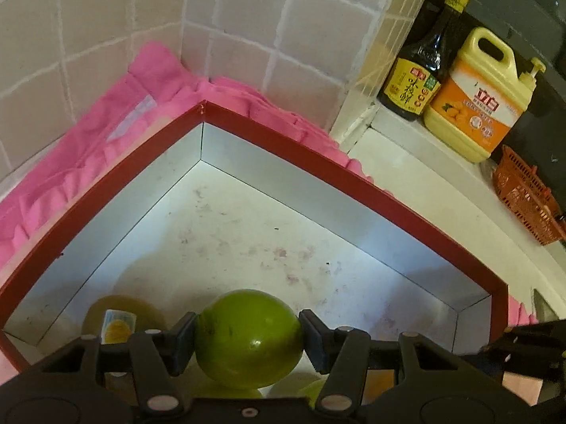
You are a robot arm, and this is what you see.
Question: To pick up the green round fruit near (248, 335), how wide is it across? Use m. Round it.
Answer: It's about 0.05 m across.

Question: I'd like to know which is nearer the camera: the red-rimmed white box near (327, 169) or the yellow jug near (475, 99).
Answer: The red-rimmed white box sits closer.

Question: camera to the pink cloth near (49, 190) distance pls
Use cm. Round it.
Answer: 20 cm, roughly.

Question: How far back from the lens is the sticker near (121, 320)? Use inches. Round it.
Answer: That's 5 in.

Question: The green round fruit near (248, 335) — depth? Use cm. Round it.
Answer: It's about 12 cm away.

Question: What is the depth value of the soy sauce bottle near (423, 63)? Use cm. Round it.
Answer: Roughly 32 cm from the viewpoint.

